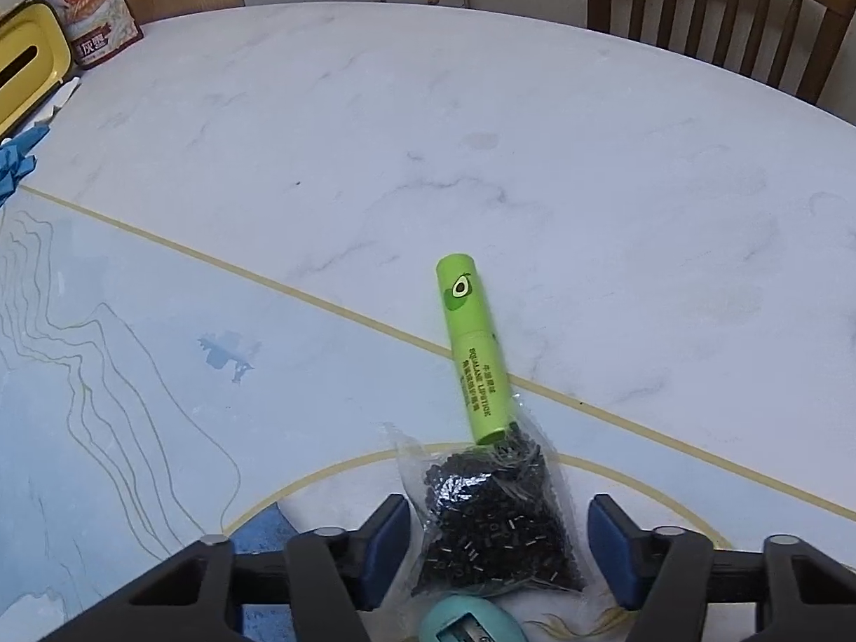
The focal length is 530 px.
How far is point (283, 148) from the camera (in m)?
0.280
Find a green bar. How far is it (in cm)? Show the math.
Position in the image: (474, 345)
Endpoints: (453, 352), (497, 341)
Apparent size = √((497 − 453)² + (352 − 341)²) = 45 px
True size ≈ 1.7 cm
Depth = focal length × true size ÷ apparent size = 530 × 1.7 ÷ 45 = 20.0 cm
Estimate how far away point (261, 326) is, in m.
0.217
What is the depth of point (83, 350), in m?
0.216
